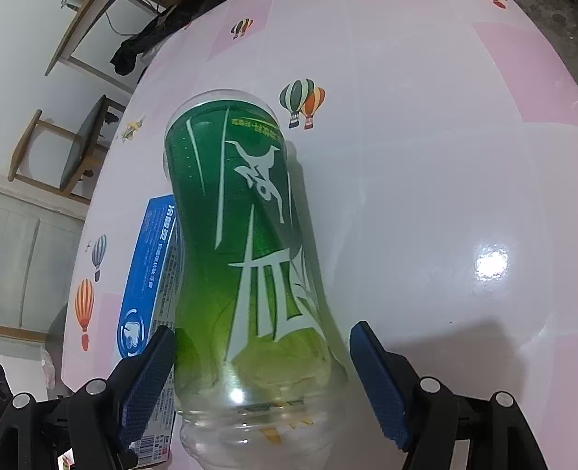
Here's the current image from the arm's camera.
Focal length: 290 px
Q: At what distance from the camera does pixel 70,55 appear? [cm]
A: about 65.4 centimetres
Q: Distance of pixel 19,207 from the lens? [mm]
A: about 1036 millimetres
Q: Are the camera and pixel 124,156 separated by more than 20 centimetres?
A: yes
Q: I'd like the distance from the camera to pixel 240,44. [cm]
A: about 27.2 centimetres
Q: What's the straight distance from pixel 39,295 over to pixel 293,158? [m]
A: about 1.715 metres
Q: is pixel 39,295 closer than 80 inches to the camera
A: yes
